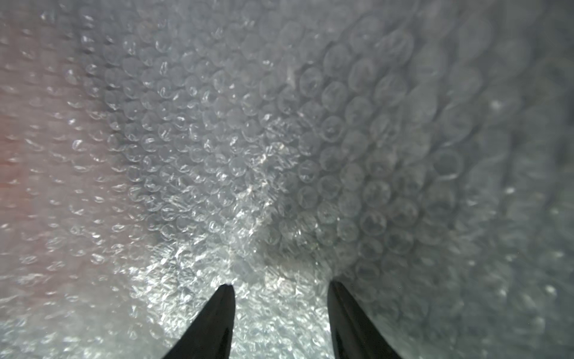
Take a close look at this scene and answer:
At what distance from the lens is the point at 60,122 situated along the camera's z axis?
0.11 m

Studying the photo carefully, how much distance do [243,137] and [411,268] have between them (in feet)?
0.27

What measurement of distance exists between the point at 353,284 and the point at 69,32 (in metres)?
0.18

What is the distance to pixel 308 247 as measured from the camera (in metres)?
0.09

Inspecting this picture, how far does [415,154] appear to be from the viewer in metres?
0.07

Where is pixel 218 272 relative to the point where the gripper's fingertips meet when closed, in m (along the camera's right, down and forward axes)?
(-0.037, -0.001, 0.020)

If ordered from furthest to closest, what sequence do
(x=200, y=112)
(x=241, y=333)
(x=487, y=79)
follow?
(x=241, y=333) → (x=200, y=112) → (x=487, y=79)

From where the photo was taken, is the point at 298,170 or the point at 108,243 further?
the point at 108,243

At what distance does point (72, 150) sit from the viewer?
0.382 feet

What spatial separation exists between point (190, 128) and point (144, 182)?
0.05 m

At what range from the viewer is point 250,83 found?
86 mm

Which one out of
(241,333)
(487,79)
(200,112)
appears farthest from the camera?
(241,333)

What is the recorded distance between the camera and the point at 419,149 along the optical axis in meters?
0.07

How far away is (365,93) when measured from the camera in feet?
0.23

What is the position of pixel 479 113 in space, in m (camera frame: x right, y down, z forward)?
(0.059, -0.018, 0.060)

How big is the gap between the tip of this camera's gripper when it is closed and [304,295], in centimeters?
1.0

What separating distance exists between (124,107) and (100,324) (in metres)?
0.15

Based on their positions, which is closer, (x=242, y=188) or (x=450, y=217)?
(x=450, y=217)

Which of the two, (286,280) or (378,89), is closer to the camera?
(378,89)

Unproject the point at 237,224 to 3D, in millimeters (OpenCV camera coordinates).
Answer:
(-23, 22, 103)

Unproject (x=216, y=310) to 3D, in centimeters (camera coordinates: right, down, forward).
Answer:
(-2.4, 4.5, 7.5)

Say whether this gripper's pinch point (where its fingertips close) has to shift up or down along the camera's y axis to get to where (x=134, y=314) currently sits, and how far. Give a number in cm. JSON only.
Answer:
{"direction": "down", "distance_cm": 3.8}

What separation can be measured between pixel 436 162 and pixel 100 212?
0.578ft

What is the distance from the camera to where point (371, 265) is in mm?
80

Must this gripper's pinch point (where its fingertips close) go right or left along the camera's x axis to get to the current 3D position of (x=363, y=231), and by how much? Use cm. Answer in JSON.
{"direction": "right", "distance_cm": 3.1}

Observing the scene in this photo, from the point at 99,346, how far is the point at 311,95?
21.7 cm

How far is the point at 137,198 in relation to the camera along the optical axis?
121 mm
